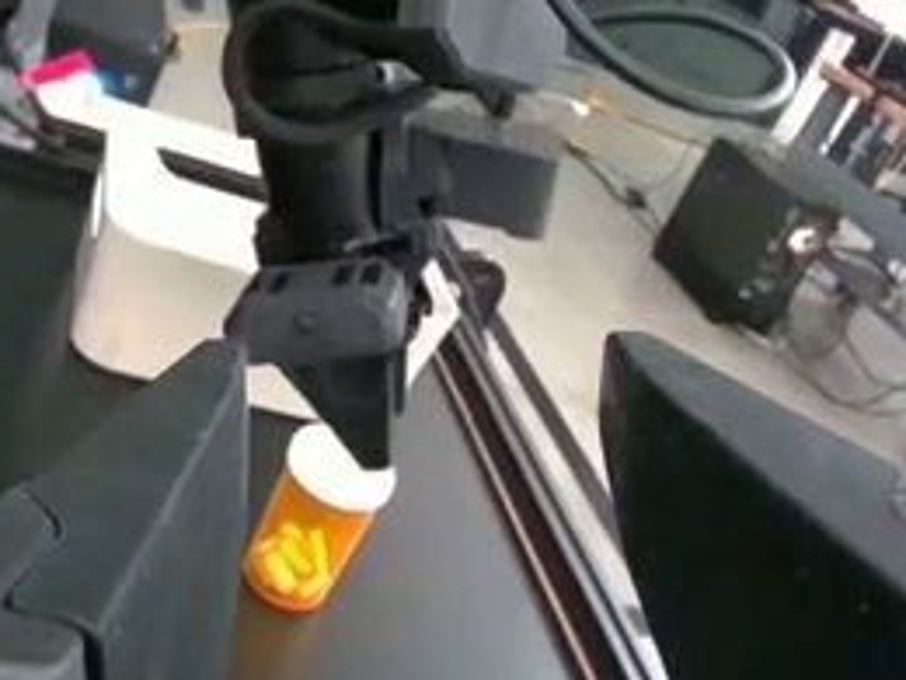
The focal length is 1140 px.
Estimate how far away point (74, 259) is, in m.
0.658
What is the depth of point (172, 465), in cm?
7.7
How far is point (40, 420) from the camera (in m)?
0.519
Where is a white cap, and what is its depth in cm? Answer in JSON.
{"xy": [329, 472], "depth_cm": 46.2}
